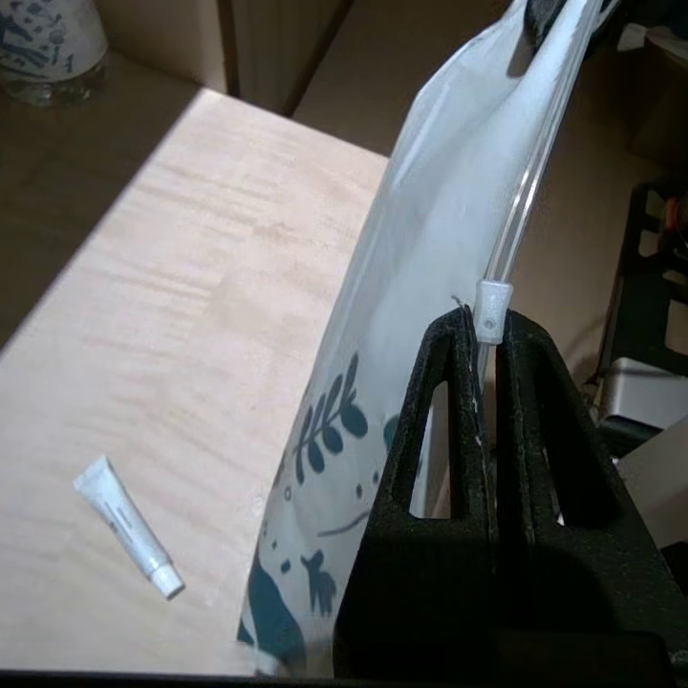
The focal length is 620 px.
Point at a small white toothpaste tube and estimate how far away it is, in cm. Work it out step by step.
Pixel: (99, 485)
Edge pixels: (87, 468), (182, 589)
Apparent size = sqrt((182 - 87)^2 + (589 - 468)^2) = 154 px
Actual size ≈ 7.3 cm
Depth = focal length * actual size / apparent size = 620 * 7.3 / 154 = 29.4 cm
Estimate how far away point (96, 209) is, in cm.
35.3
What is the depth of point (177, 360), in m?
0.325
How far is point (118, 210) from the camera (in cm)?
35.6
